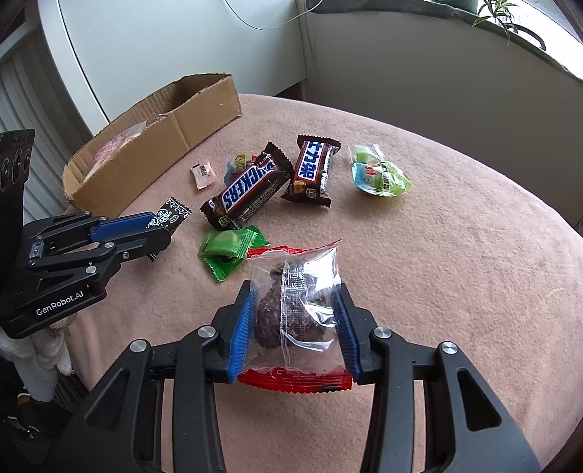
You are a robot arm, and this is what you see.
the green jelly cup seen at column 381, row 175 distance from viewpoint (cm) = 17
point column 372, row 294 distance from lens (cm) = 14
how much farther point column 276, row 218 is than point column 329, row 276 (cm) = 8
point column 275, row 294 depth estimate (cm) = 10
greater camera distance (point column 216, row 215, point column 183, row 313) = point column 216, row 215
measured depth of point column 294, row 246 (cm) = 17
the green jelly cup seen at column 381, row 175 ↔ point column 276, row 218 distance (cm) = 9
